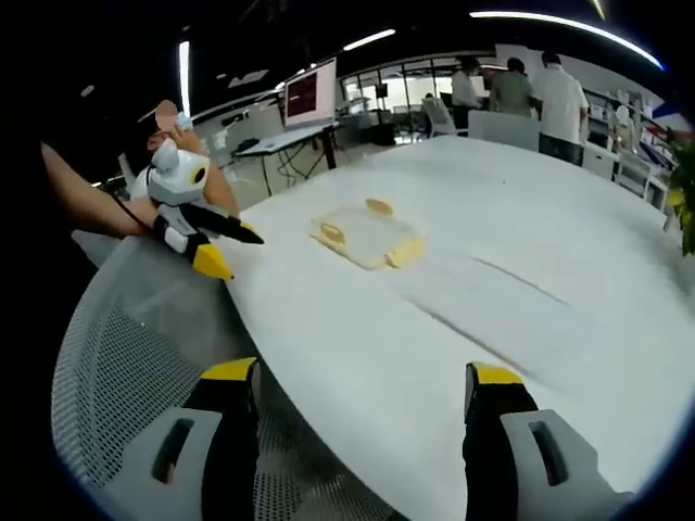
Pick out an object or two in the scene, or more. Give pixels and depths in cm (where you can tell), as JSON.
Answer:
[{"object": "container", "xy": [364, 237], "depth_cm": 35.1}, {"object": "monitor", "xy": [310, 96], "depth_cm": 65.5}, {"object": "grey mesh chair", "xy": [119, 358]}]

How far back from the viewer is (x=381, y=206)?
358 mm

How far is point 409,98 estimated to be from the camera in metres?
3.91

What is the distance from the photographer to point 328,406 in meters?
0.16

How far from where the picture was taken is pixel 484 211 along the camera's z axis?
1.176 ft

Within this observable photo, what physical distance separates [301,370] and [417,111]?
5190 mm

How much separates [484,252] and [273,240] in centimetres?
34.9

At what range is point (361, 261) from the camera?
305 millimetres

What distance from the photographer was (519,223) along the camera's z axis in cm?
31.4

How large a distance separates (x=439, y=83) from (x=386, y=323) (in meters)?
5.24

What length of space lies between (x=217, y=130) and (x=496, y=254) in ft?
19.01

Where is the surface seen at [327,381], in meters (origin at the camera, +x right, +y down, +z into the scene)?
(-0.025, 0.103, 0.183)

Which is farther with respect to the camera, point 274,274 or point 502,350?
point 274,274

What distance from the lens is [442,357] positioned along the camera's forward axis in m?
0.18

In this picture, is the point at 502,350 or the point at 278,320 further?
the point at 278,320

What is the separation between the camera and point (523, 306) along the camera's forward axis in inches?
7.77

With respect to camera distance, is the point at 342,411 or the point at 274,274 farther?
the point at 274,274

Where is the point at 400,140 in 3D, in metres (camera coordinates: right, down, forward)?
(0.871, -2.441, 4.002)
